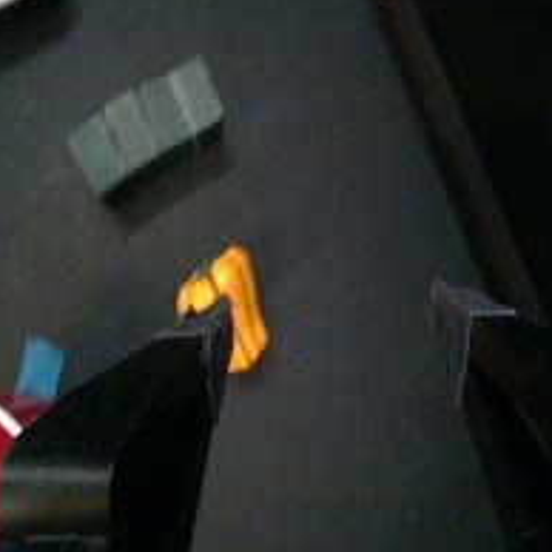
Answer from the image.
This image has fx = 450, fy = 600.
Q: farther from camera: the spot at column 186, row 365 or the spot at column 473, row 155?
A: spot at column 473, row 155
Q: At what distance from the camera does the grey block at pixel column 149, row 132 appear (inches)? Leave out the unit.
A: 11
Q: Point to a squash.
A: column 246, row 311
